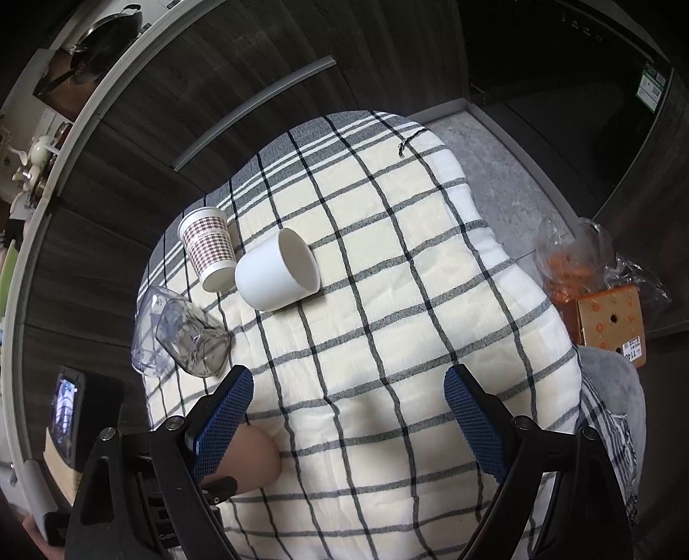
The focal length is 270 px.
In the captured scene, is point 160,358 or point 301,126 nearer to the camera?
point 160,358

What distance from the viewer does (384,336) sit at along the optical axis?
0.775 ft

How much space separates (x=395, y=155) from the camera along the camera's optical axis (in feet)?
0.911

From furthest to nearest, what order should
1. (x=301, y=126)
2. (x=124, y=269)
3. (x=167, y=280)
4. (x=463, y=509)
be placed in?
(x=124, y=269) → (x=167, y=280) → (x=301, y=126) → (x=463, y=509)

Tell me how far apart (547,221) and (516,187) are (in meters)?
0.276

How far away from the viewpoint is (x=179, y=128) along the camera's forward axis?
53.6 cm

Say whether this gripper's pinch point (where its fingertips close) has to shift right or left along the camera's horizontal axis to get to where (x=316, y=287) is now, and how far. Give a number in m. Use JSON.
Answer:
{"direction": "left", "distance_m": 0.032}

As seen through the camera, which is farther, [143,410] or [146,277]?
[143,410]

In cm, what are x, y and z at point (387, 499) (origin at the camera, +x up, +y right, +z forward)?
(-18.9, 3.6, 19.3)

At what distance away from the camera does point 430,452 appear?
0.194 metres

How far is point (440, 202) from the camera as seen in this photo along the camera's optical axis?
0.246 m

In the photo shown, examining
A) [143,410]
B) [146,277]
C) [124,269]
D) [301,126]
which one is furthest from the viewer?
[124,269]

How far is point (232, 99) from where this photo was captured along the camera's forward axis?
53.5 centimetres

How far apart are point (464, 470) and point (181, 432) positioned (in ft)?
0.719

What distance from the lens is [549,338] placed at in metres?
0.181

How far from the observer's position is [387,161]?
0.918ft

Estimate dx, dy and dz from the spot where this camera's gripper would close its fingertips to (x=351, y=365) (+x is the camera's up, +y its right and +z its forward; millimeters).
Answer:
(-28, 1, 111)

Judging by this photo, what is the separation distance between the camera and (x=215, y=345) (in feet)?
0.884

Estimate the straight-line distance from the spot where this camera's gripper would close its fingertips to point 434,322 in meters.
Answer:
0.120

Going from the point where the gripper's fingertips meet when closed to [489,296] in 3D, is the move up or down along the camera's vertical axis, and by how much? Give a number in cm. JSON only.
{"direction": "up", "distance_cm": 3.7}

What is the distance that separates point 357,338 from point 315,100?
0.749 metres

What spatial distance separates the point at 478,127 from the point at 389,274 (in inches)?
36.49

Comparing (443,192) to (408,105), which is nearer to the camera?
(443,192)

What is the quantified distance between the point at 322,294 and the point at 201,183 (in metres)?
0.788

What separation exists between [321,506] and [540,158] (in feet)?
2.969

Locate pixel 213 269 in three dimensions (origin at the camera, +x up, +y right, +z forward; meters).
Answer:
(0.031, -0.153, 0.273)

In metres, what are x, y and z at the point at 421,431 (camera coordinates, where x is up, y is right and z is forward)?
(-0.116, 0.063, 0.202)
